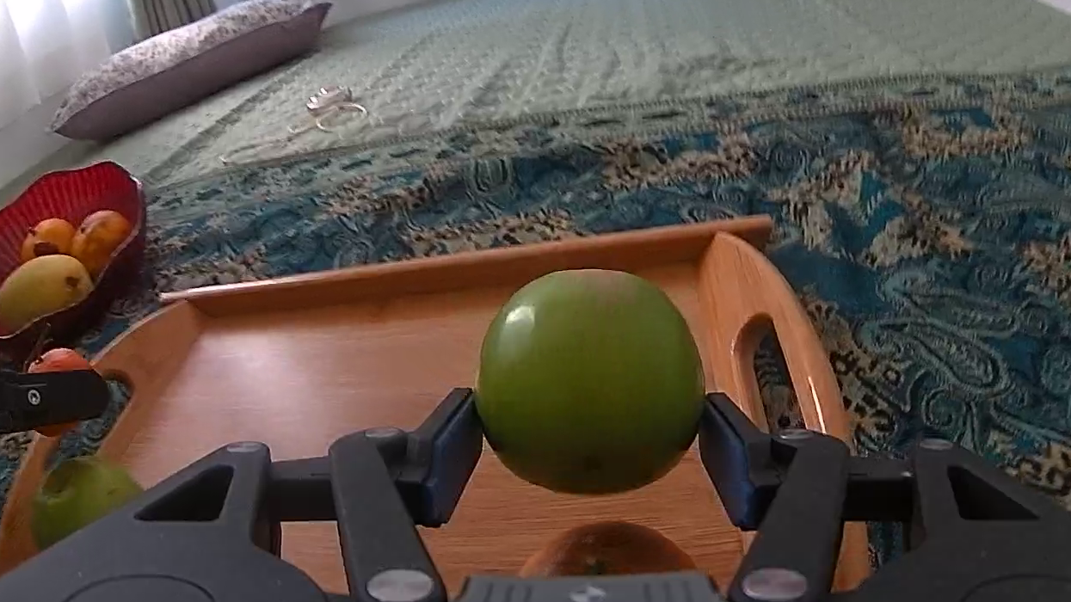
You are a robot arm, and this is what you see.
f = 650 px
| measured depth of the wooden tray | 0.307 m |
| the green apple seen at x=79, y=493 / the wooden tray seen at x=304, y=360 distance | 0.148 m |
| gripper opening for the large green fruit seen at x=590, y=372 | 0.044 m |
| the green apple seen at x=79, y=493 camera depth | 0.169 m |
